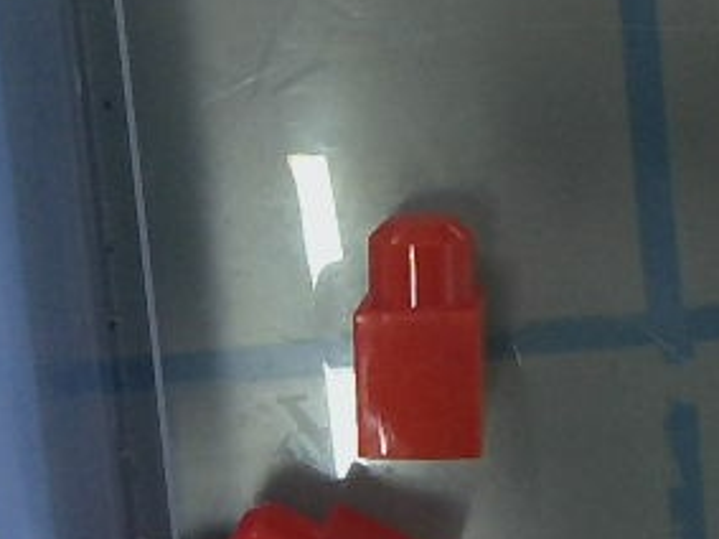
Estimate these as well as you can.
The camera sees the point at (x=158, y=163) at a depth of 12.7 in.
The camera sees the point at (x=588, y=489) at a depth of 12.9 in.
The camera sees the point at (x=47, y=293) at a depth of 12.2 in.
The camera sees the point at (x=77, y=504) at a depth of 12.7 in.
